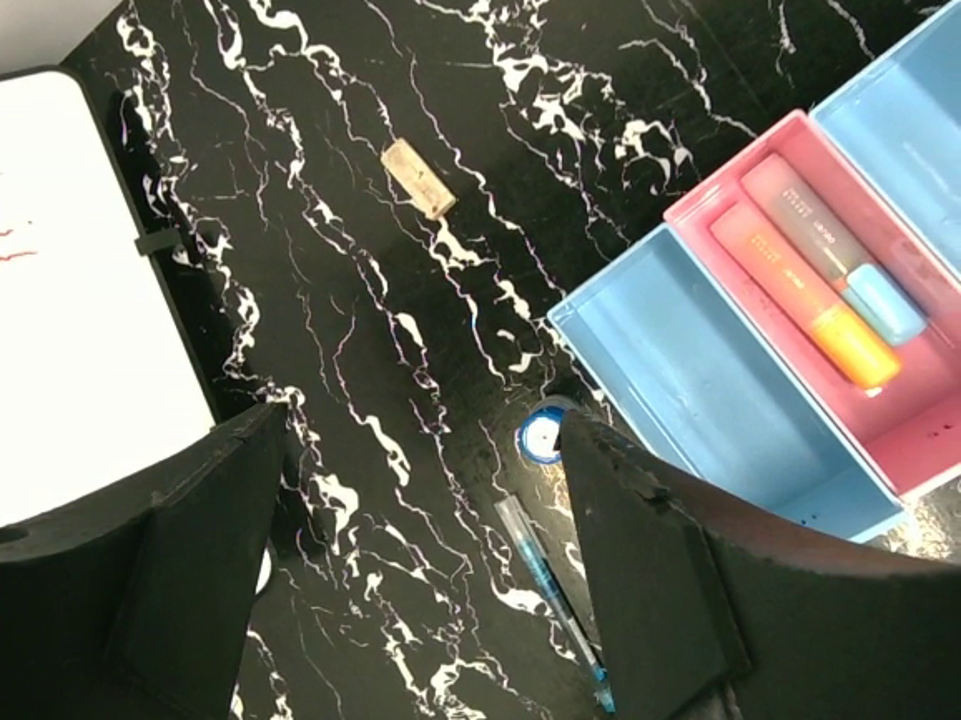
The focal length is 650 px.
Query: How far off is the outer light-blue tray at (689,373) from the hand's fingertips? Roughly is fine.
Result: 27 cm away.
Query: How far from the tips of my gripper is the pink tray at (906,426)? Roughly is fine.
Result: Around 31 cm, I'd say.
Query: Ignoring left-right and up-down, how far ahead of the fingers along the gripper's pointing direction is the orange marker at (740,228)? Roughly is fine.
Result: Estimated 19 cm.
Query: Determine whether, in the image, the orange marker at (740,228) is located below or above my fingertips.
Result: The orange marker at (740,228) appears above the fingertips in the image.
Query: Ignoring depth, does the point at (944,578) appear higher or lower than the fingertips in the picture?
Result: In the picture, the point at (944,578) appears lower than the fingertips.
